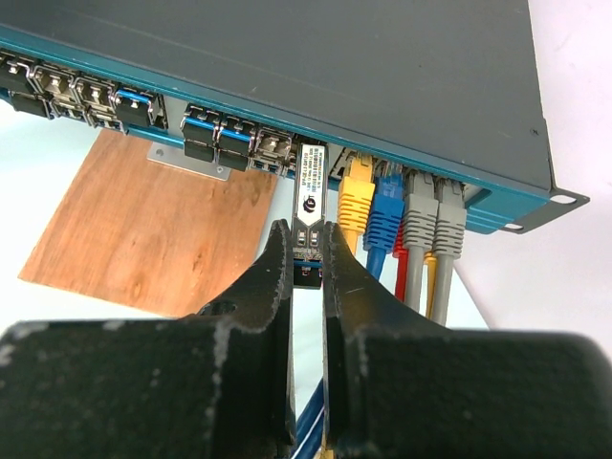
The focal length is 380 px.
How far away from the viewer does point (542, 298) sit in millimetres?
391

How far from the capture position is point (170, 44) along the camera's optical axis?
148 mm

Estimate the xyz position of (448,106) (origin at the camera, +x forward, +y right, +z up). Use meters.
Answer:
(0.172, 0.064, 0.058)

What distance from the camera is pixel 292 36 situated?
165 mm

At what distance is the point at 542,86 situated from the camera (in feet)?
1.044

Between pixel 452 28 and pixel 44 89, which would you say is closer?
pixel 44 89

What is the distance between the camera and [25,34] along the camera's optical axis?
135mm

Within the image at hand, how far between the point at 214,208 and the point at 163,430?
0.427 meters

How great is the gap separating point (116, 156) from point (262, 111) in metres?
0.365

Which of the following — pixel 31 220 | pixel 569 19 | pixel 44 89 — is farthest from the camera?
pixel 31 220

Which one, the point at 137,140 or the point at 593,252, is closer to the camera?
the point at 593,252

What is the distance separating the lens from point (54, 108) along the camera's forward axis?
154 millimetres

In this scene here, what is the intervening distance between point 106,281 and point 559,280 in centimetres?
46.1

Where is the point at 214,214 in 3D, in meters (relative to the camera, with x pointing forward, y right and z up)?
(0.441, -0.113, 0.021)

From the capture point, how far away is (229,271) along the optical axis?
1.378ft

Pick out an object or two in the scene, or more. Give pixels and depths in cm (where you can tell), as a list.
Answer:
- yellow cable (356, 203)
- switch (335, 57): 16.6 cm
- board (163, 229): 42.0 cm

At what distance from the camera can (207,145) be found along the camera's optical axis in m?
0.158
